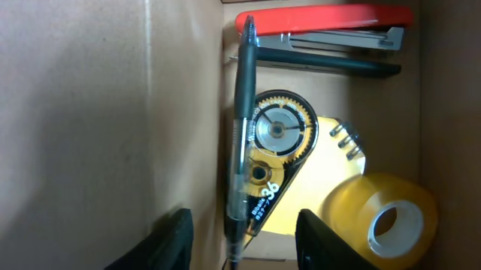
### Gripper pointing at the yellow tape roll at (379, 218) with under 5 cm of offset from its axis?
no

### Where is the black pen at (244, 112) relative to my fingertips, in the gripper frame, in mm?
right by 2 mm, up by 30 mm, forward by 40 mm

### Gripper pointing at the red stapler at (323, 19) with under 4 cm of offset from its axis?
no

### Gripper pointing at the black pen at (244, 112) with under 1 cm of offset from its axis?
no

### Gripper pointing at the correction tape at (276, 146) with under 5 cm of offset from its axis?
yes

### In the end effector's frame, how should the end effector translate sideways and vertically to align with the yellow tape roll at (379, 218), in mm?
right by 79 mm, down by 31 mm

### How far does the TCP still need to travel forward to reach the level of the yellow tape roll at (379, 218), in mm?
32 mm

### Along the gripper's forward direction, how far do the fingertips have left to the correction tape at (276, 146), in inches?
2.1 in

